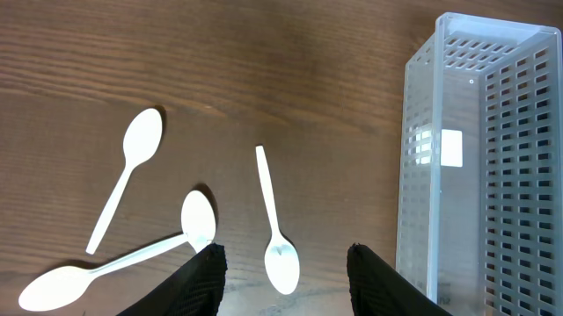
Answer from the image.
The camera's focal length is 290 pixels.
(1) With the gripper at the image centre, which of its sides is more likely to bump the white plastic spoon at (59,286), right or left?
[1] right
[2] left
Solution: 2
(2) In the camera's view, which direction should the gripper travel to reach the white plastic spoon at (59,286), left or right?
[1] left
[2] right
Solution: 1
